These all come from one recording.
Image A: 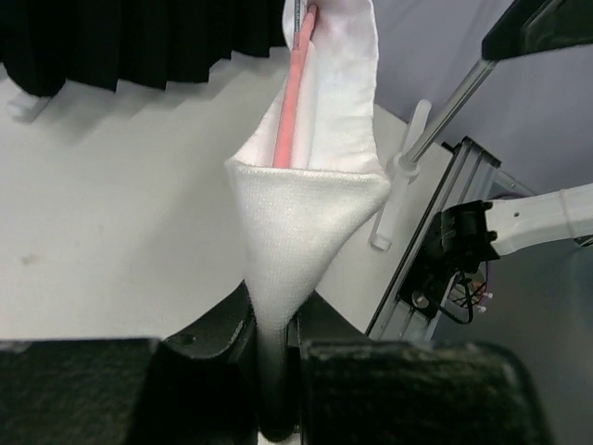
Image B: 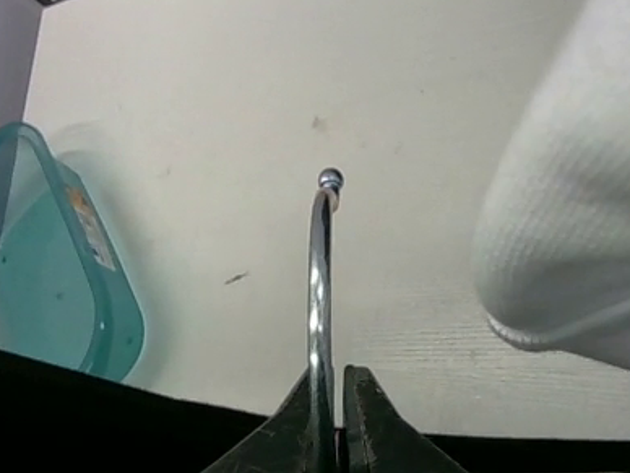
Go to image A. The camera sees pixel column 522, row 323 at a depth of 0.62 m.
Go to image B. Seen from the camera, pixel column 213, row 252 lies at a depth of 0.66 m.
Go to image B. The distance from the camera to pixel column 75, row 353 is 0.72 m.
